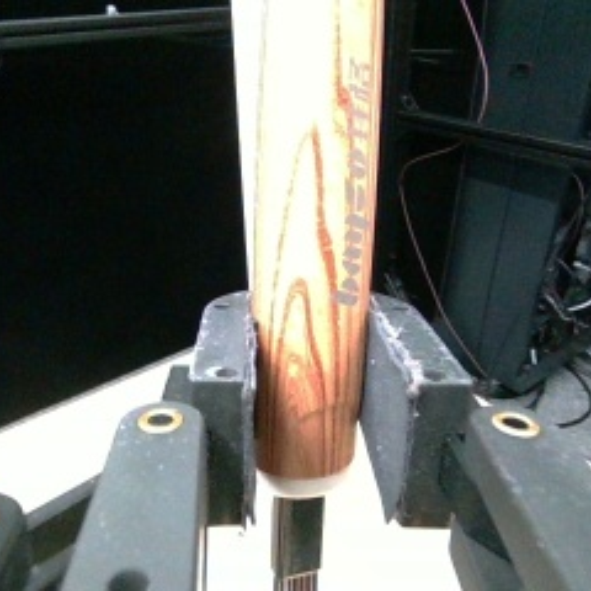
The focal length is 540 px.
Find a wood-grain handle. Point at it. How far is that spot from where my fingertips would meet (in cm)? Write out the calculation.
Where the fingertips would meet: at (295, 326), depth: about 11.2 cm
Wood-grain handle: at (321, 33), depth: about 8.4 cm
Forward = object depth - fingertip depth = 8.4 - 11.2 = -2.8 cm
Right of the fingertips: about 0.2 cm
Down from the fingertips: about -4.8 cm
Straight-line distance = sqrt(forward^2 + right^2 + down^2) = sqrt((-2.8)^2 + 0.2^2 + (-4.8)^2) = 5.6 cm
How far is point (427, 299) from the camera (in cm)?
152.9
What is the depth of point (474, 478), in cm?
6.9
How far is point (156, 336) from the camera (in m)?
1.38
